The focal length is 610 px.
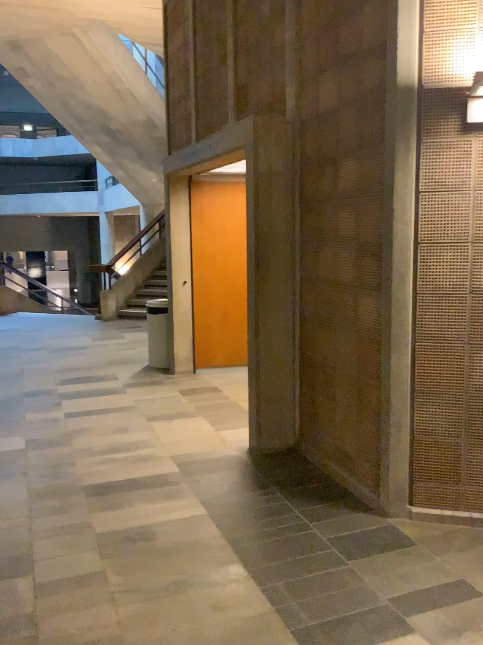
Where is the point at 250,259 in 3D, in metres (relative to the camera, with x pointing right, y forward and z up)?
(0.06, 4.13, 0.43)

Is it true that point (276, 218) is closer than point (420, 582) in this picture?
No

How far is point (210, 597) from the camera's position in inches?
102

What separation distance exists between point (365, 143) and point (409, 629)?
7.54ft

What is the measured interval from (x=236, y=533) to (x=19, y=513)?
1.21 meters

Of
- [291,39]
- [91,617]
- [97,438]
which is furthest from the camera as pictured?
[97,438]

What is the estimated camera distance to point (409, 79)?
293 centimetres

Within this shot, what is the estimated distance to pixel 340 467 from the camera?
12.3ft

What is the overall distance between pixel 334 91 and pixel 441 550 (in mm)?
2515

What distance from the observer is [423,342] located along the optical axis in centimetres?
314

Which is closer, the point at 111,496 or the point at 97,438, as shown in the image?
the point at 111,496

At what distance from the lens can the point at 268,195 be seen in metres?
4.00

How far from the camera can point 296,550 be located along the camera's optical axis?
9.72 ft

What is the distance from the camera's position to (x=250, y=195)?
160 inches

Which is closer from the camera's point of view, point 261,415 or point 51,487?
point 51,487

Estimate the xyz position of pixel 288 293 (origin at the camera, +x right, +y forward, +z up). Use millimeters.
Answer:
(314, 4124, 194)

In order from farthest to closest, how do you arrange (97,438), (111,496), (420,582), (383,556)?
(97,438) → (111,496) → (383,556) → (420,582)

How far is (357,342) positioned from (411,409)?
50 centimetres

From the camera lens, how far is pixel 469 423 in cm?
314

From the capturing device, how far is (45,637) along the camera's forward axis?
237 centimetres

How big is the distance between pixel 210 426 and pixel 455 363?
7.46 ft

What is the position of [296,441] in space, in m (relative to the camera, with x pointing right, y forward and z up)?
(0.38, 4.27, -0.82)

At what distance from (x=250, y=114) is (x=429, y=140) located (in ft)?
6.25
